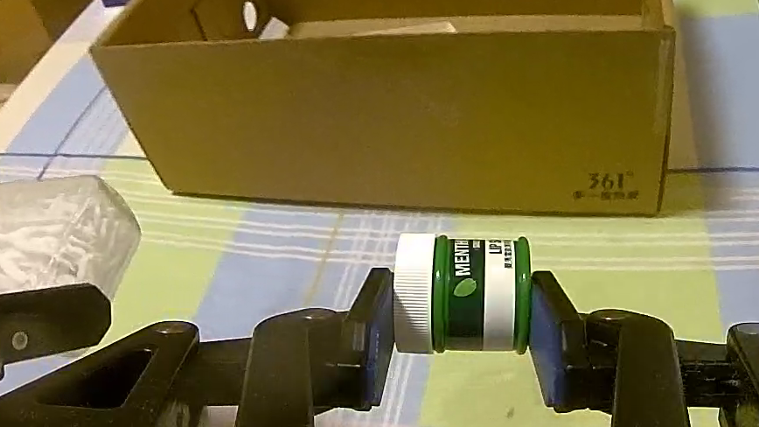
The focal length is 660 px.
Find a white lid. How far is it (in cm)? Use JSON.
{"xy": [416, 248], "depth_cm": 13.9}
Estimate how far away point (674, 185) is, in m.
0.38
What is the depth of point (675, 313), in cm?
31.8
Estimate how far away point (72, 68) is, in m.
0.59
